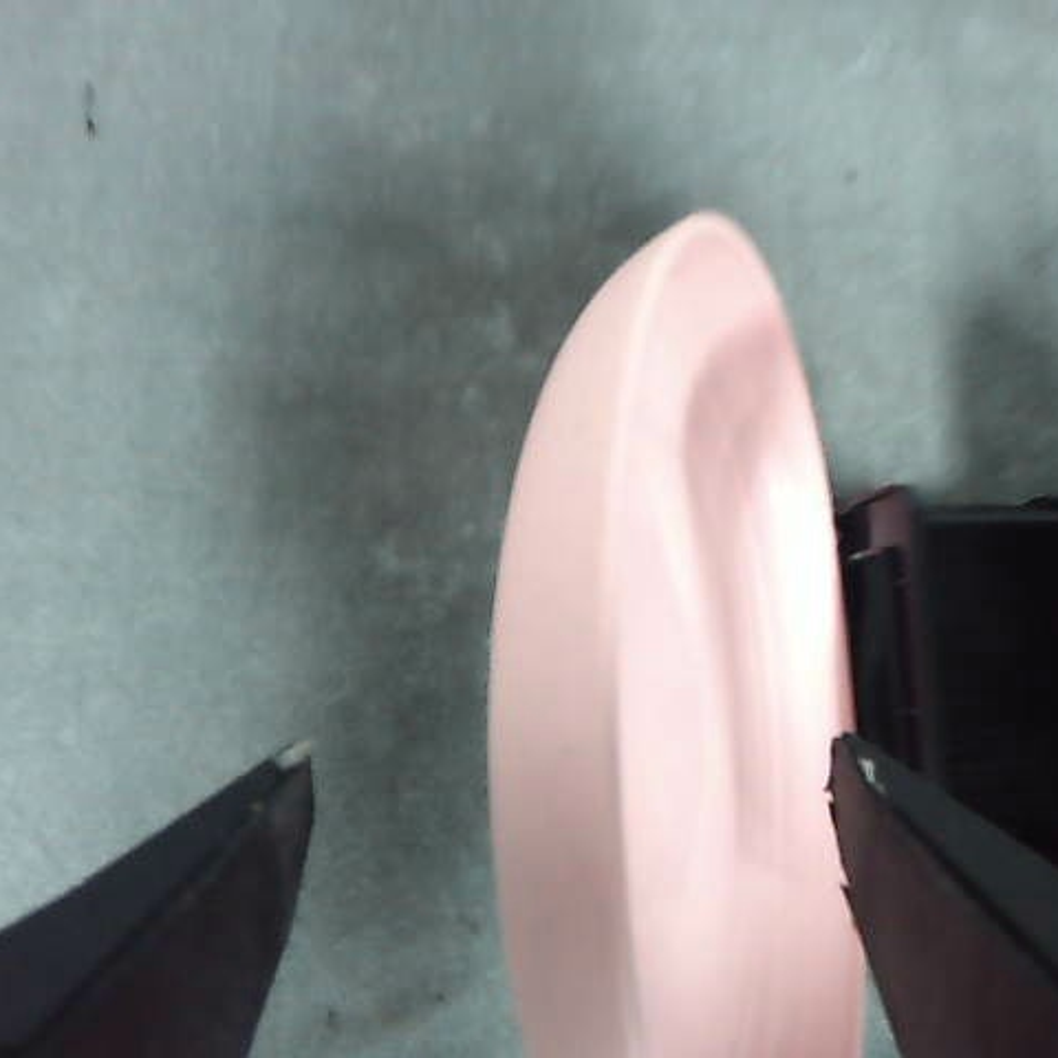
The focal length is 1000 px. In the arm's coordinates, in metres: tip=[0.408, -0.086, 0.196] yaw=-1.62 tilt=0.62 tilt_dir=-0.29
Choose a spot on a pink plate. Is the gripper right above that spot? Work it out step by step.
Pink plate: at (673, 688)
Spot straight below the gripper: (562, 771)
Offset right in the image ≈ 0.042 m
Offset up in the image ≈ 0.020 m
Image right, in the arm's axes = (cos(yaw), sin(yaw)) = (cos(-1.62), sin(-1.62)) = (-0.049, -0.999)
Image up, in the arm's axes = (-sin(yaw), cos(yaw)) = (0.999, -0.049)
Move = offset right × image right + offset up × image up = 0.042 × (-0.049, -0.999) + 0.020 × (0.999, -0.049) = (0.018, -0.043) m
Target = tip + move = (0.408, -0.086) + (0.018, -0.043) = (0.426, -0.129) m
Distance to move = √(0.018² + (-0.043)²) = 0.047 m
Lined up (within 0.02 m)? 0.047 ≥ 0.02, so no
